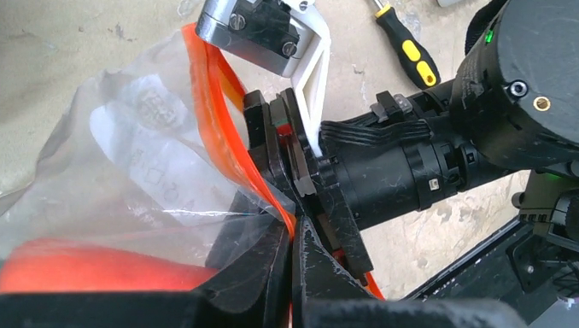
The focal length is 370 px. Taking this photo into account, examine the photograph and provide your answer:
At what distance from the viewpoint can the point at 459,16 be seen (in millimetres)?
421

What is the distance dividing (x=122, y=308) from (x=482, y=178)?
174mm

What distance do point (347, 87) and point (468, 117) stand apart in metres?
0.260

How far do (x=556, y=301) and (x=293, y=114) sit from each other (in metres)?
0.536

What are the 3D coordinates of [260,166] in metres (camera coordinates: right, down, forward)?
(-0.012, 0.001, 0.151)

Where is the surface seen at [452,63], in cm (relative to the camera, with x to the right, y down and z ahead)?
(19.3, -11.9, 42.2)

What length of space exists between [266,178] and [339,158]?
3.9 centimetres

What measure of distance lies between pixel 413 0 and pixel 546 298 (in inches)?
16.91

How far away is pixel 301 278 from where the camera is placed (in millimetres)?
84

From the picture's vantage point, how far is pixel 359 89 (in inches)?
15.28

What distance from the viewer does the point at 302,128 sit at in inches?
5.91

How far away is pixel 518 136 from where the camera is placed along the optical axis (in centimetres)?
10.8

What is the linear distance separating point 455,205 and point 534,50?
372 mm

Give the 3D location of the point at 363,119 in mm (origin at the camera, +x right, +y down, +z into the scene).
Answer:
(36, -22, 179)

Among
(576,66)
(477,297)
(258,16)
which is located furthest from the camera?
(477,297)

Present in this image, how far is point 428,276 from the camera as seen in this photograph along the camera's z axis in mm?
428

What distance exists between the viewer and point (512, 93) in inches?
3.79

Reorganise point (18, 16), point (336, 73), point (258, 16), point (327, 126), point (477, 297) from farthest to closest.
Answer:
point (477, 297) > point (336, 73) > point (18, 16) > point (327, 126) > point (258, 16)

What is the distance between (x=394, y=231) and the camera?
411 mm

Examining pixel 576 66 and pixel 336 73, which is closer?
pixel 576 66

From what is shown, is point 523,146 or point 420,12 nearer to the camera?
point 523,146

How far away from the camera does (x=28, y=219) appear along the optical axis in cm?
30.8

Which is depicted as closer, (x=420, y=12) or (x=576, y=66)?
(x=576, y=66)
